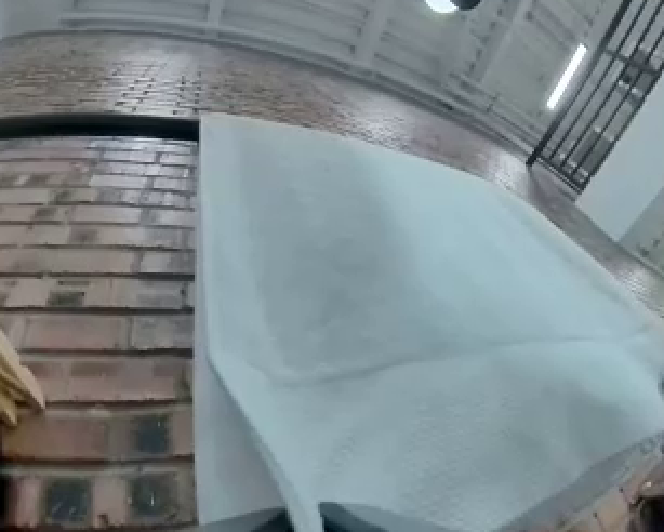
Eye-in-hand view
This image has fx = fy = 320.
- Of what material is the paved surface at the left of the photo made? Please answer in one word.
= Brick
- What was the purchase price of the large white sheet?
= The photo cannot show this.
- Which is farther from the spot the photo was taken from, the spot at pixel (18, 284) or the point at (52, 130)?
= spot at pixel (18, 284)
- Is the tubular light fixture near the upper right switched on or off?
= Switched on
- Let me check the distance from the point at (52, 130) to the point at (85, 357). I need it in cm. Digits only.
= 23.6
